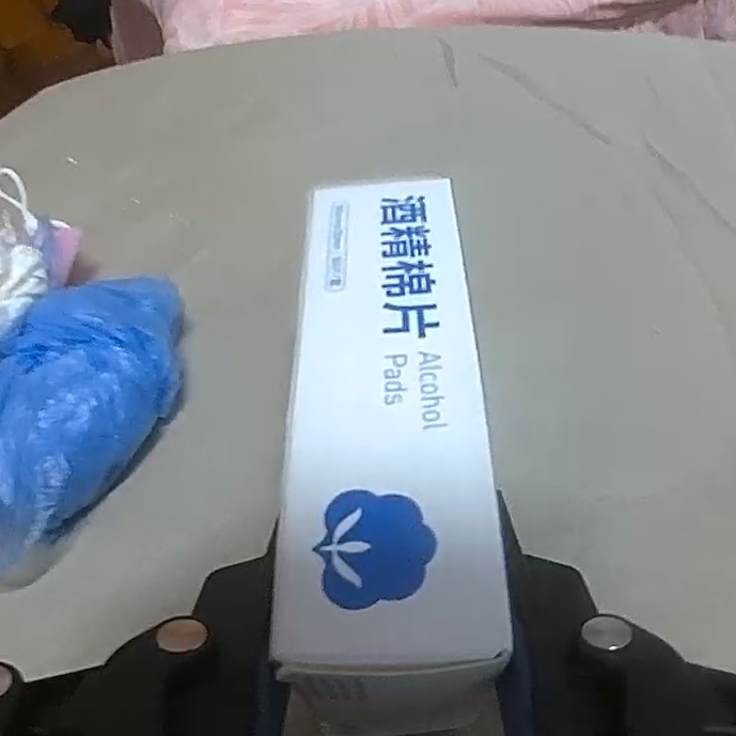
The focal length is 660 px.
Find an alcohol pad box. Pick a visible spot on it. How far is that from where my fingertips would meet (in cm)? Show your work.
Where the fingertips would meet: pixel (397, 524), depth ≈ 12.9 cm
Alcohol pad box: pixel (387, 426), depth ≈ 9.8 cm
Ahead = object depth - fingertip depth = 9.8 - 12.9 = -3.1 cm
Right of the fingertips ≈ -0.2 cm
Down from the fingertips ≈ -2.4 cm
Total distance = √(ahead² + right² + down²) = √((-3.1)² + (-0.2)² + (-2.4)²) = 3.9 cm
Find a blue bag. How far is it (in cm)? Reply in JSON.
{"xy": [61, 416], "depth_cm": 15.8}
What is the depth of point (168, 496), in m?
0.17
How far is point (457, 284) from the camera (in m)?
0.12
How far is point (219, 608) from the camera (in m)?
0.08
